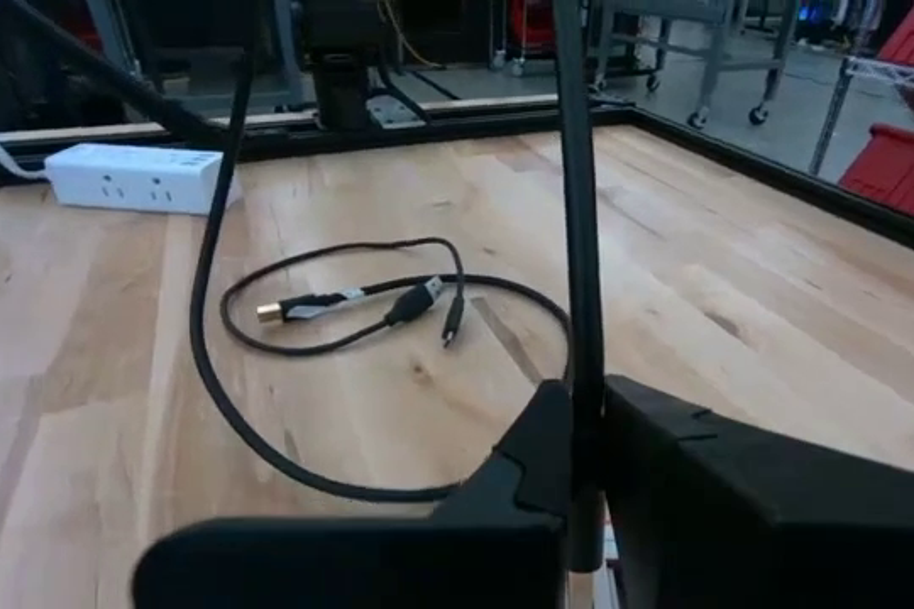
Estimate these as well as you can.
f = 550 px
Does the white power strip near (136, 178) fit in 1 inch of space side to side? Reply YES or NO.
NO

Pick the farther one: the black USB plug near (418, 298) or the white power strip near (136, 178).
the white power strip

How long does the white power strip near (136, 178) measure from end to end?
13.1 centimetres

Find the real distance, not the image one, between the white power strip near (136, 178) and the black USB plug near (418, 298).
27.2 centimetres

